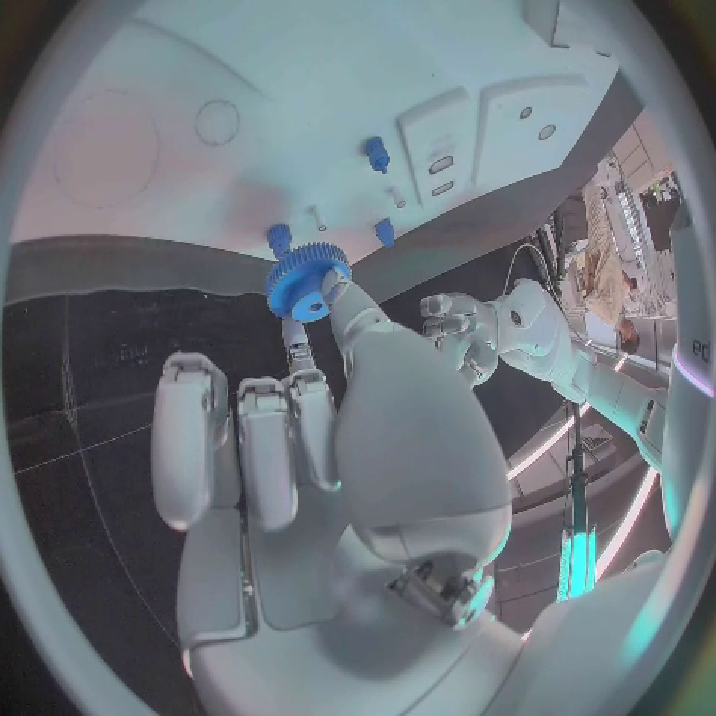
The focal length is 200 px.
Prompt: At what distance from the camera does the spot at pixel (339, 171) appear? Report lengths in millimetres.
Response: approximately 130 mm

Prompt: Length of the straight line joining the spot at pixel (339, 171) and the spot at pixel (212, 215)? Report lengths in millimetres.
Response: approximately 99 mm

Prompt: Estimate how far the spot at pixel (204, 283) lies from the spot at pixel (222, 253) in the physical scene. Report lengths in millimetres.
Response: approximately 55 mm

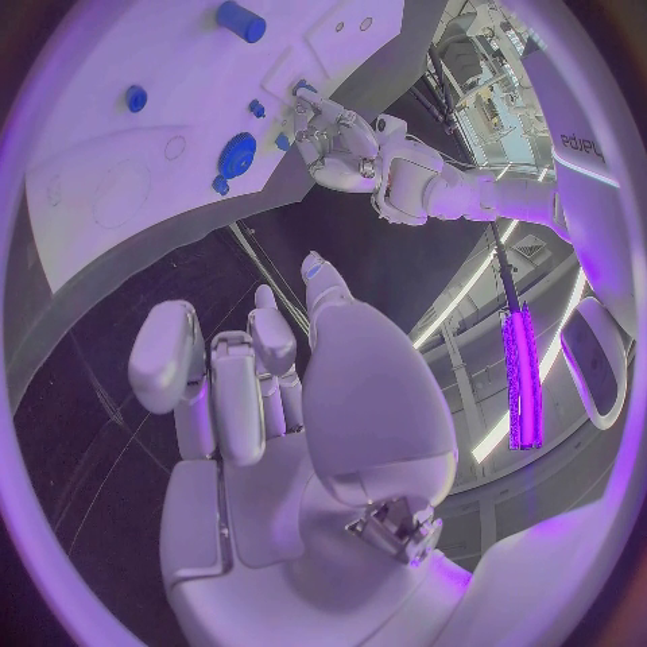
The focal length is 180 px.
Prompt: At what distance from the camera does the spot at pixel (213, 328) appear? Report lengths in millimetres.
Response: approximately 727 mm

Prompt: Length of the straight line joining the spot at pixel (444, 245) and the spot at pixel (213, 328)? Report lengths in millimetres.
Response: approximately 1610 mm

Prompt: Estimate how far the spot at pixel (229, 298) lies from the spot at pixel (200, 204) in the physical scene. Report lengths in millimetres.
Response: approximately 618 mm

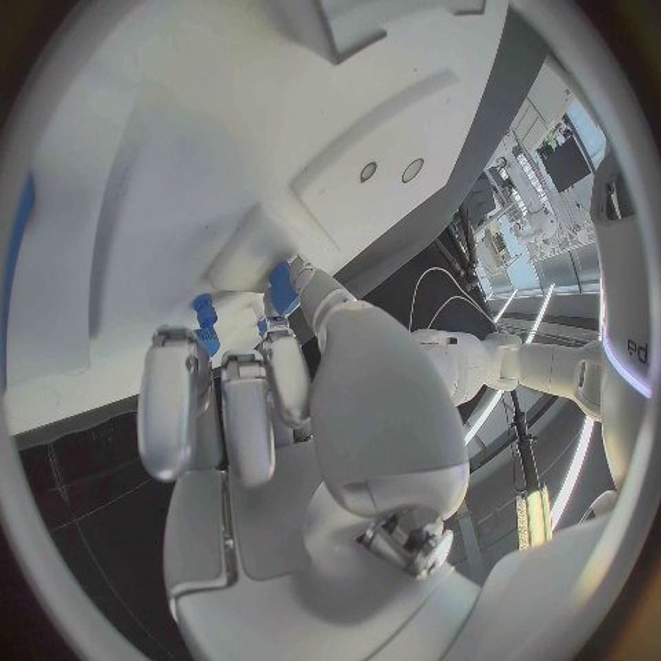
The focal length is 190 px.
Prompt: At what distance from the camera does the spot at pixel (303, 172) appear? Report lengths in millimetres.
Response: approximately 80 mm

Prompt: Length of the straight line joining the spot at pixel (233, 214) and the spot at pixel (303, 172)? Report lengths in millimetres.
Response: approximately 38 mm

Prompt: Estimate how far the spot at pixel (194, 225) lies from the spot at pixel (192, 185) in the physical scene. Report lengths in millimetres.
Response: approximately 18 mm

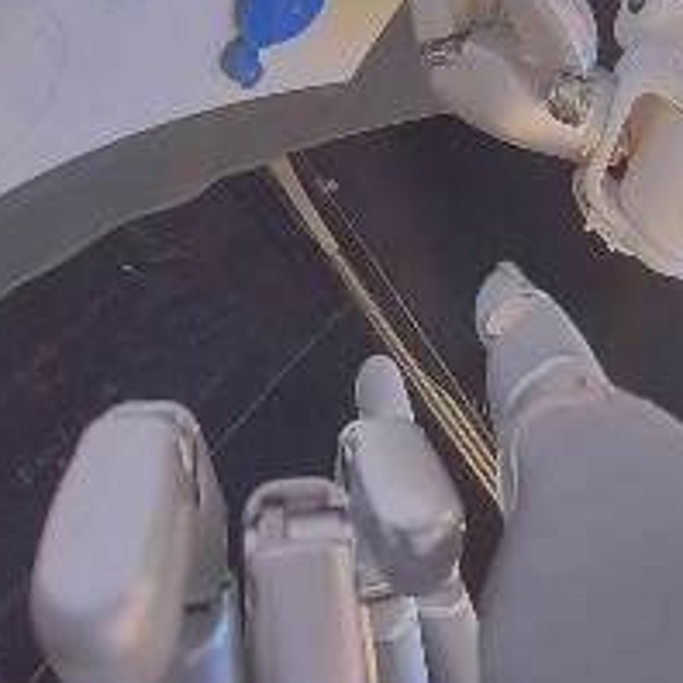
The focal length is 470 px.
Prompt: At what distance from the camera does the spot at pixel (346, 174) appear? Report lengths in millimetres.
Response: approximately 1046 mm

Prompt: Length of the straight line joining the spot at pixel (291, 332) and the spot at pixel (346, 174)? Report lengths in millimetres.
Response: approximately 320 mm

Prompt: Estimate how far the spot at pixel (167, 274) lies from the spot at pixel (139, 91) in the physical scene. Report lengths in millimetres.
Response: approximately 573 mm

